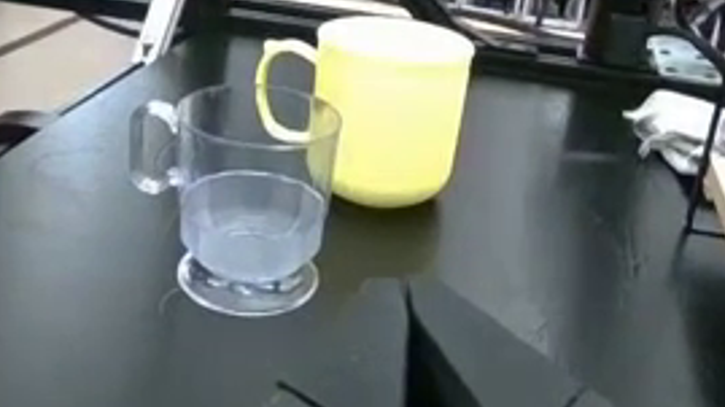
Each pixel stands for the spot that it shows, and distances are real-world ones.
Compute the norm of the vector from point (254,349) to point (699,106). about 40.8 cm
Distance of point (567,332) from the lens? about 40.1 cm
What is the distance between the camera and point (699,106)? about 62.8 cm
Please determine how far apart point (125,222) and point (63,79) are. about 232.6 cm
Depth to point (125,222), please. about 44.5 cm
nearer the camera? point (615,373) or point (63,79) point (615,373)
